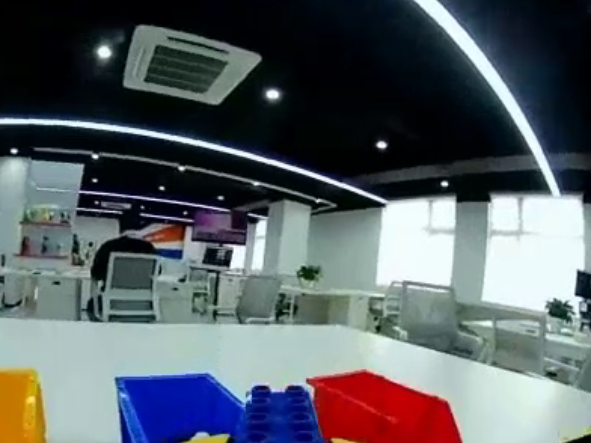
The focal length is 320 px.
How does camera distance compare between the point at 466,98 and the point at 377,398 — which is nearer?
the point at 377,398

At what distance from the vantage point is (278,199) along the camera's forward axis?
589.5 centimetres

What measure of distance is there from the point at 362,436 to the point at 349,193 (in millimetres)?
5541

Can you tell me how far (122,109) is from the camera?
3.19 m

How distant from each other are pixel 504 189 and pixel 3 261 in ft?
24.03

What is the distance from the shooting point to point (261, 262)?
5.67 m

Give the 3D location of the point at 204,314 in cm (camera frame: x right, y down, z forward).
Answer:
(-109.4, 109.2, 358.3)

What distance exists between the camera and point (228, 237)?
3.31 meters

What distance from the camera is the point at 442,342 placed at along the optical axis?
1920mm

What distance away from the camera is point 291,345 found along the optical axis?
83.0 cm

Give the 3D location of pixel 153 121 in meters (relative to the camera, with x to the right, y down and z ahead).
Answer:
(-1.715, -1.343, 3.584)

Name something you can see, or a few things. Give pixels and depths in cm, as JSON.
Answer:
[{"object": "blue studded block", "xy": [279, 439], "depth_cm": 9.4}]

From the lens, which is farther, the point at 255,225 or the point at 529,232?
the point at 255,225

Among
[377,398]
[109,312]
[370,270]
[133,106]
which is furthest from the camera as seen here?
[370,270]

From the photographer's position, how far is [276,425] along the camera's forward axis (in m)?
0.10

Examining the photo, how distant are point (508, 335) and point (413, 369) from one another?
1529 millimetres

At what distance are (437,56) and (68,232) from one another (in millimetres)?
4152

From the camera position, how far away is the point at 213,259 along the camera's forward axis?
11.164ft
